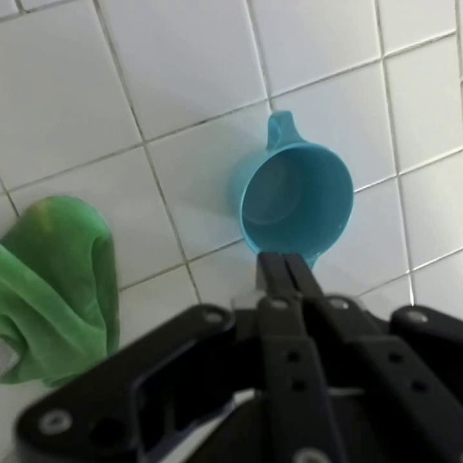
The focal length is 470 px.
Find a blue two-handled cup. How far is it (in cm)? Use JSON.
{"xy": [291, 184], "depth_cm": 41.9}
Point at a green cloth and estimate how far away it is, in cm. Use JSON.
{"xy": [37, 283], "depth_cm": 35.0}
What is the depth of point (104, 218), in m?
0.382
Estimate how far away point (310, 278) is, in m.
0.145
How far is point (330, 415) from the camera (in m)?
0.079
